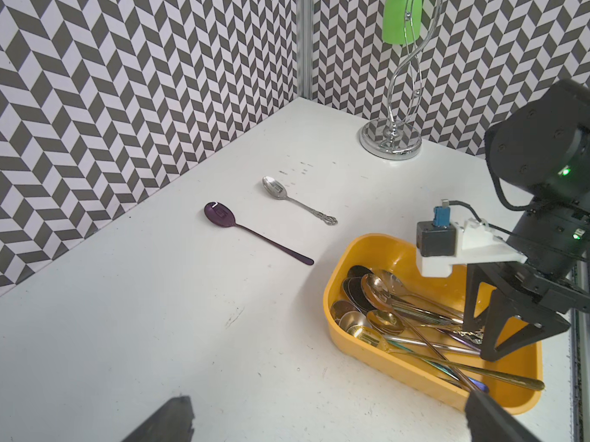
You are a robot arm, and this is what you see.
To grab the purple spoon near (216, 212), do I steer left or right? Hmm, left.
Does reaching the storage box near (376, 251) mean moving the hand left or right? Right, that's it.
How much more must the gripper move forward for its fingers to be level with the storage box near (376, 251)? Estimated 0.310 meters.
How much more forward travel do the fingers need to be level with the purple spoon near (216, 212)? The purple spoon near (216, 212): 0.402 meters.
